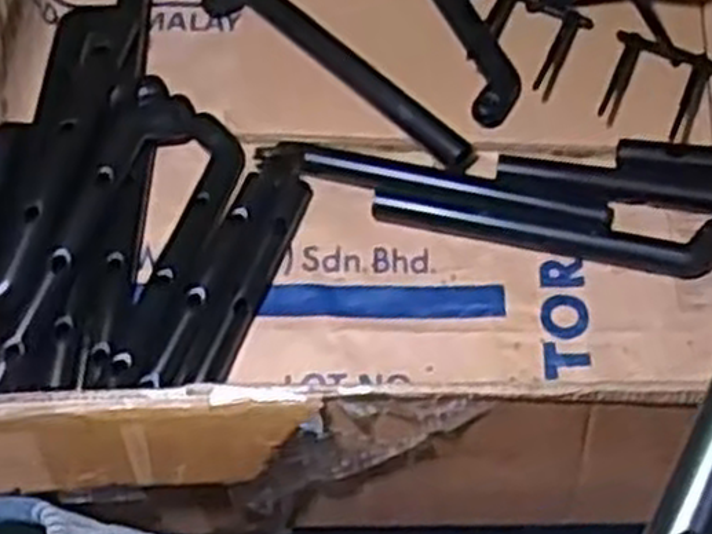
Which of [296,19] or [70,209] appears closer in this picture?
[70,209]

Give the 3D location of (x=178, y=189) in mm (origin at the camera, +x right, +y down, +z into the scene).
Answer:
(-123, -54, 747)

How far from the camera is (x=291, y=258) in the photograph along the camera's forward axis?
734 mm

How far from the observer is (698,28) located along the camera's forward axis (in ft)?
2.576

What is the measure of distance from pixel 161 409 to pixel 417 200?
257mm

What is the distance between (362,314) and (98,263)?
177 millimetres

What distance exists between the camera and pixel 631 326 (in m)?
0.703

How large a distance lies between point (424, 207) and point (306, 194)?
8.5 cm

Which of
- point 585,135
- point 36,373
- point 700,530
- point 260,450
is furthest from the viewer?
point 585,135

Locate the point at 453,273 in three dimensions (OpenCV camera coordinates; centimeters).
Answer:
(6.7, 0.4, 72.5)

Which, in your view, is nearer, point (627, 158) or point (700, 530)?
point (700, 530)

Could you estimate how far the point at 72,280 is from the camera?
2.300 ft

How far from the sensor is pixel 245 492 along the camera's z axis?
599mm

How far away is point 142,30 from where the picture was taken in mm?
798

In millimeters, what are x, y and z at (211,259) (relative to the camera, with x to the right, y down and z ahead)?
(-95, -5, 711)

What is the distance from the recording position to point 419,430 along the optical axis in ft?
1.846

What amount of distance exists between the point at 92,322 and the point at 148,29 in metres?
0.242

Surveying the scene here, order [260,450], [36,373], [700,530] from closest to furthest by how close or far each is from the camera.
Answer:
[700,530], [260,450], [36,373]

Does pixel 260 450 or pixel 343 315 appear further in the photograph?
pixel 343 315

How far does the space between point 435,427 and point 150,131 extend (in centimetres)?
31.5

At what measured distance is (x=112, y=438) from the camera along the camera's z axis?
560 mm

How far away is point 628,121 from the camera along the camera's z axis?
2.444 ft

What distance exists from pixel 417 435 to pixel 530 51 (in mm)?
338
